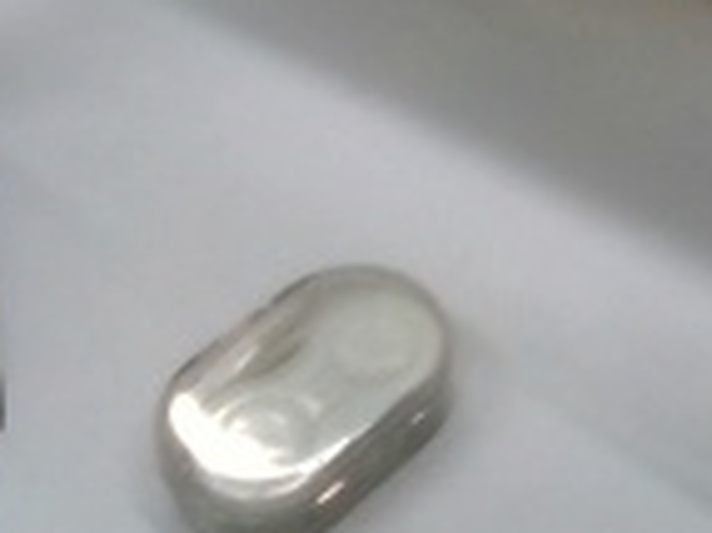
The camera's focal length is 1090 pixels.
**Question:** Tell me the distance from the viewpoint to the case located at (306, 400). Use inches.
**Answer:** That's 8in.

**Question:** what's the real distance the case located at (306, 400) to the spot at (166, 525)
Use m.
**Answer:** I'd say 0.04m.

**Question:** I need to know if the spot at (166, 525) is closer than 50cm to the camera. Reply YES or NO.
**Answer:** YES.

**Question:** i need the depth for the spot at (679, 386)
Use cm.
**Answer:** Somewhere near 22cm.

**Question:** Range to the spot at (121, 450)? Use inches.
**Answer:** Maybe 9in.

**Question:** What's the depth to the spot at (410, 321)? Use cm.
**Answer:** Somewhere near 22cm.

